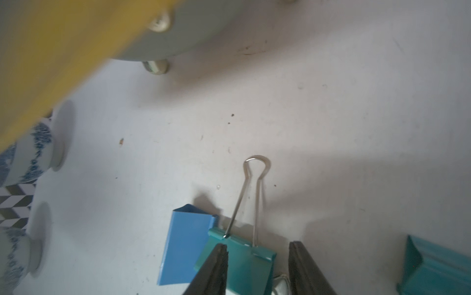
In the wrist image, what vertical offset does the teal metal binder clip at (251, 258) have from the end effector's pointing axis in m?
0.012 down
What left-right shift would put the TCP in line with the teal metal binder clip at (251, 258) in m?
0.001 to the right
